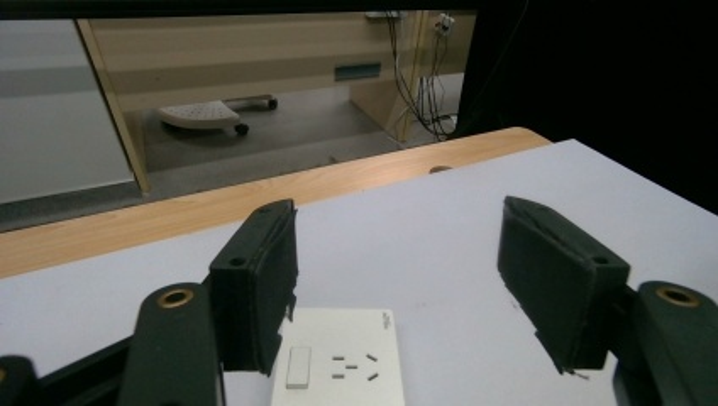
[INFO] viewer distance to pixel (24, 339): 27 centimeters
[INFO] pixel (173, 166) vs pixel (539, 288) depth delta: 149 centimeters
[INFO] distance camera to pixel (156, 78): 123 centimeters
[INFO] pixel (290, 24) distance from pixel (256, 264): 141 centimeters
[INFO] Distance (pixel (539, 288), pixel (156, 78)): 142 centimeters
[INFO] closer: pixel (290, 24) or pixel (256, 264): pixel (256, 264)
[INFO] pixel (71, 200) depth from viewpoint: 130 centimeters
